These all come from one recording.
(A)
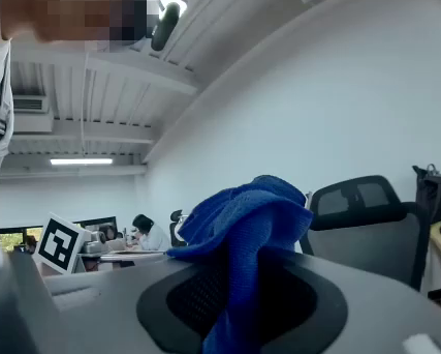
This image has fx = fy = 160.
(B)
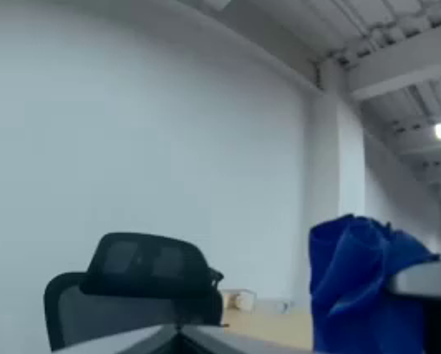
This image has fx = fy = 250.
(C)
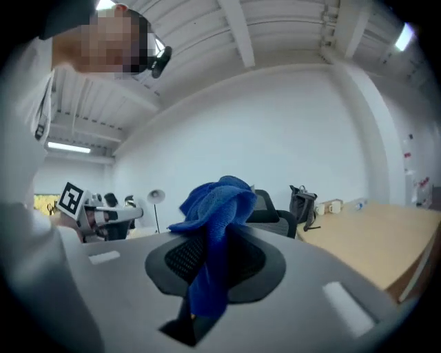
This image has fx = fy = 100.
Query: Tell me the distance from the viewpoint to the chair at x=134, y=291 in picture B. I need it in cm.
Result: 54.3 centimeters, roughly.
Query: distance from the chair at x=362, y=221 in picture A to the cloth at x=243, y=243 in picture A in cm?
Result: Straight line: 53.0 centimeters.
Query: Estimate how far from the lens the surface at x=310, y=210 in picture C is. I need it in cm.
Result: Around 67.5 centimeters.
